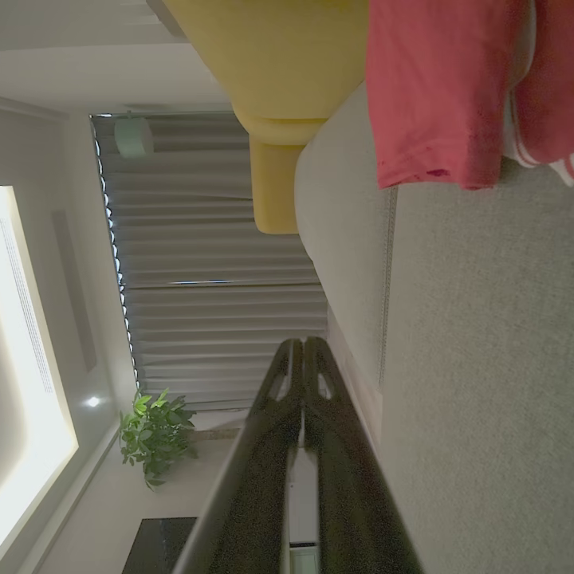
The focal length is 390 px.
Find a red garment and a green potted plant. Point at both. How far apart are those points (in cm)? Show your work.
Red garment: pixel (460, 112), depth: about 14.2 cm
Green potted plant: pixel (155, 429), depth: about 344.1 cm
Offset across the image: about 168.5 cm
Depth offset = 344.1 - 14.2 = 329.9 cm
Straight-line distance = sqrt(offset across the image^2 + depth offset^2) = sqrt(168.5^2 + 329.9^2) = 370.4 cm
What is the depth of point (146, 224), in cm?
372.0
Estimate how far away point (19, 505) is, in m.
2.896
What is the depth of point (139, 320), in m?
4.057
